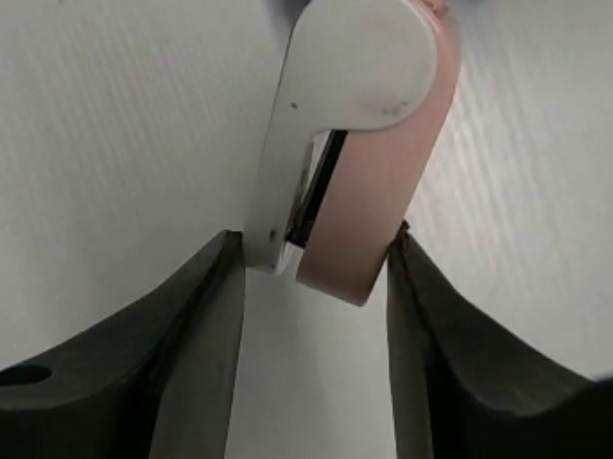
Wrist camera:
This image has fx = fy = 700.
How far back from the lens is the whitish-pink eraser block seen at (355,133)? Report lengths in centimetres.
12.9
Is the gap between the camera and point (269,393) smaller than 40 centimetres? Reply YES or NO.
YES
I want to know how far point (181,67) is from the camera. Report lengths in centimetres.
28.9
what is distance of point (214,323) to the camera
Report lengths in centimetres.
11.1
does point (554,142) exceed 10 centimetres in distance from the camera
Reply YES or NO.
YES
